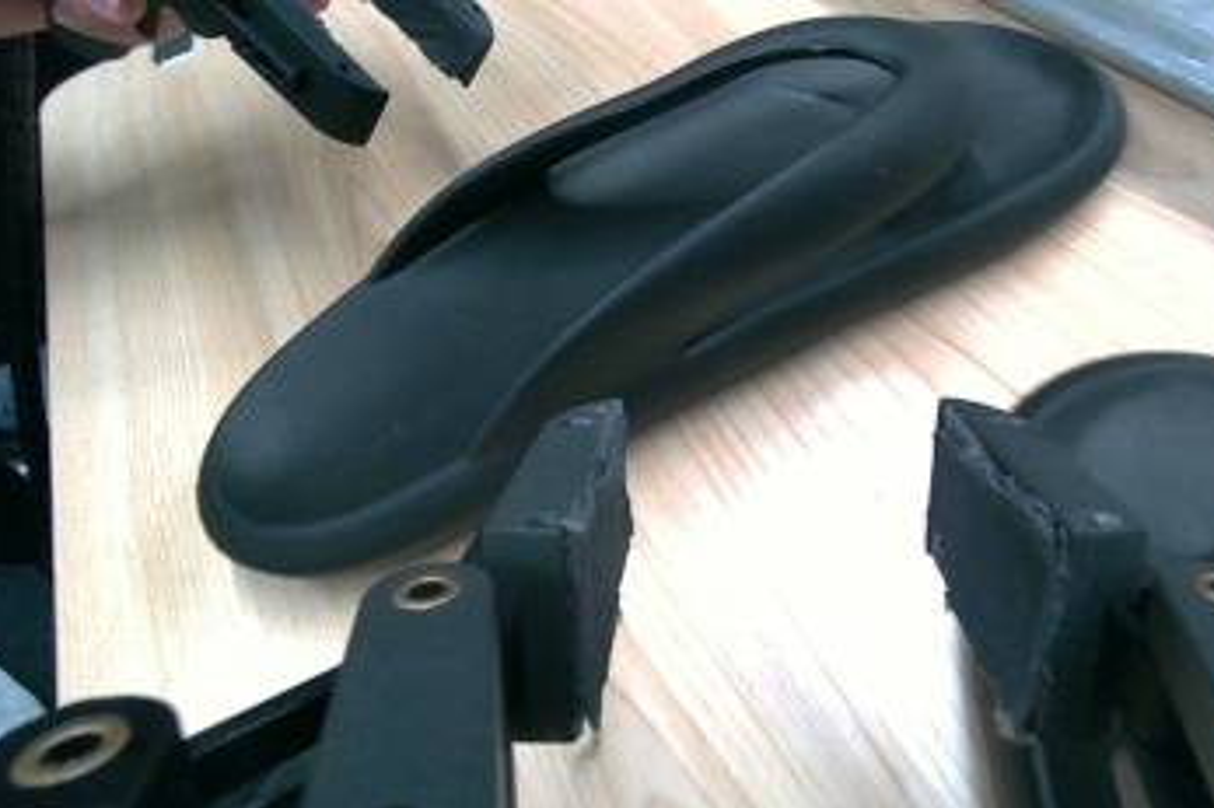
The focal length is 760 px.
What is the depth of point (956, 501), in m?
0.092
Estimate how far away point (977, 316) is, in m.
0.214
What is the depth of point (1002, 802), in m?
0.148
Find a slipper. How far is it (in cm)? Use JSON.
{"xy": [837, 162], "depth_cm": 17.4}
